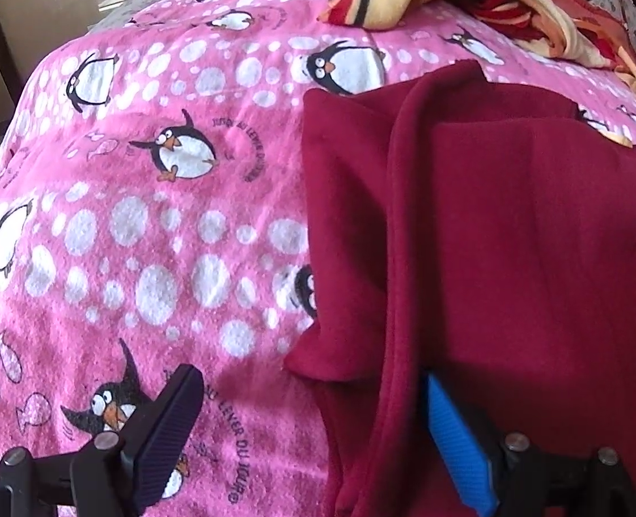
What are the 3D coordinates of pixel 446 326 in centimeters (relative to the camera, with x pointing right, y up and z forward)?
(4.6, -2.4, 11.5)

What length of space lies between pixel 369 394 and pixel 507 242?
80 millimetres

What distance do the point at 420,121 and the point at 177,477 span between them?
18.2cm

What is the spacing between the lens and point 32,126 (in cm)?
19.9

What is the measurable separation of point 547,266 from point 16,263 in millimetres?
238

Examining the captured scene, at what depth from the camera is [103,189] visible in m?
0.143

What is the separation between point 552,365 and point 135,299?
0.542 ft

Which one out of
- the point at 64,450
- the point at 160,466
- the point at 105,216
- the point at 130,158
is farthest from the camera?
the point at 130,158

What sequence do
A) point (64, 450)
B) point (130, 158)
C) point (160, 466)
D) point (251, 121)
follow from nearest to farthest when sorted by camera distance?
point (160, 466) < point (64, 450) < point (130, 158) < point (251, 121)

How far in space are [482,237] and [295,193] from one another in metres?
0.087

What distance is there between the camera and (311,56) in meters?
0.191

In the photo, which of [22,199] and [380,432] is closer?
[380,432]

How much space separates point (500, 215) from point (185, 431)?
0.141 m

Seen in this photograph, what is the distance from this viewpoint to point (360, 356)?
104mm

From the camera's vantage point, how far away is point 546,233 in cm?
12.4

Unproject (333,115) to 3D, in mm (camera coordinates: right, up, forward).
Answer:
(8, 69, 158)

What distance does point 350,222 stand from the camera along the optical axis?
0.428 ft

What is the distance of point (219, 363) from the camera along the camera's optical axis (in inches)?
4.90

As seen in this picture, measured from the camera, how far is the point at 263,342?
13.2 centimetres

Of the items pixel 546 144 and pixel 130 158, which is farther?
pixel 130 158

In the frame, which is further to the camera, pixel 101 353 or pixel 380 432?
pixel 101 353

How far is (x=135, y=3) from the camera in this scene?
1.504 feet

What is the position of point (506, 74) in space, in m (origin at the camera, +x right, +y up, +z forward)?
(0.132, 0.131, 0.193)
